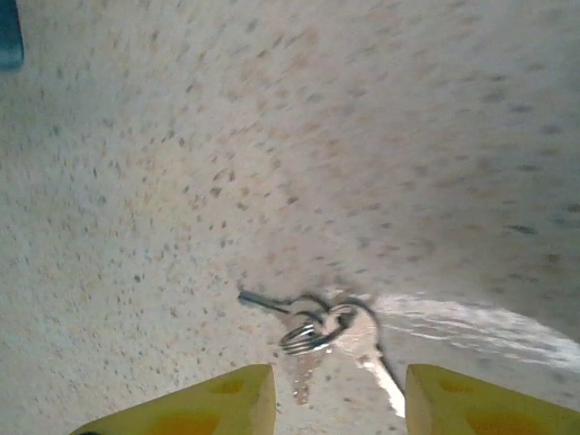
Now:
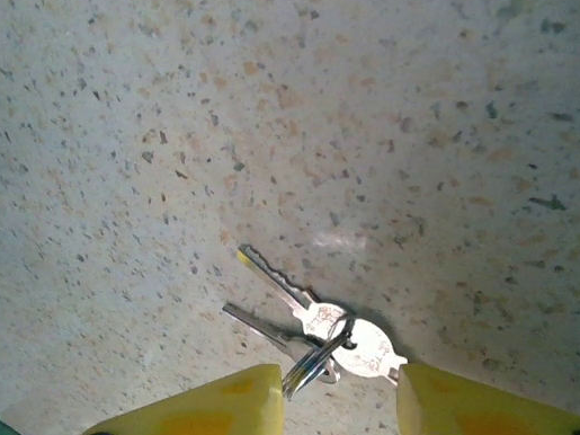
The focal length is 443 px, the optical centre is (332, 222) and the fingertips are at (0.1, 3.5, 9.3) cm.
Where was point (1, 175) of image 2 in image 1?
[80, 205]
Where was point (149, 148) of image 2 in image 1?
[218, 184]
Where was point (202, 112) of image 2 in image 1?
[266, 157]
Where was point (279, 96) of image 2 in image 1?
[329, 148]
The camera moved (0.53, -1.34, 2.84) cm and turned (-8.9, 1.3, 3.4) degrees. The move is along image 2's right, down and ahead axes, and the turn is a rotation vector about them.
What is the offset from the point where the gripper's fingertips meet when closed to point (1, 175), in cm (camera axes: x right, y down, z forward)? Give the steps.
Same point in image 1: (80, 205)
Lens distortion: small
With the camera's turn undone = (80, 205) rotated by (8.9, -1.3, -3.4) degrees = (60, 150)
Shift in x = 60 - 1 = 59 px
Pixels from centre = 60 - 332 = -272 px
Depth = (focal length * move right - pixels from centre * move ahead) / shift = (443 * 0.53 - (-272) * 2.84) / 59 = (234.79 - (-772.48)) / 59 = 1007.27 / 59 = 17.1 cm
Right of the camera: about -13.0 cm
Down from the camera: about -1.8 cm
Offset = (right, down, depth) - fingertips = (-13.0, -1.8, 17.1) - (0.1, 3.5, 9.3) = (-13.1, -5.3, 7.8) cm
Would the fingertips close on that exact spot? no
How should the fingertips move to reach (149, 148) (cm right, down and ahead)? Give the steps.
Same point in image 1: (218, 184)
Lens distortion: small
With the camera's turn undone = (218, 184) rotated by (8.9, -1.3, -3.4) degrees = (200, 120)
Shift in x = 200 - 149 = 51 px
Pixels from centre = 200 - 332 = -132 px
Depth = (focal length * move right - pixels from centre * move ahead) / shift = (443 * 0.53 - (-132) * 2.84) / 51 = (234.79 - (-374.88)) / 51 = 609.67 / 51 = 12.0 cm
Right of the camera = (x - centre x) * depth / focal length = (149 - 332) * 12.0 / 443 = -5.0 cm
Down from the camera = (y - centre y) * depth / focal length = (148 - 222) * 12.0 / 443 = -2.0 cm
Offset = (right, down, depth) - fingertips = (-5.0, -2.0, 12.0) - (0.1, 3.5, 9.3) = (-5.1, -5.5, 2.7) cm
Would the fingertips close on that exact spot? no
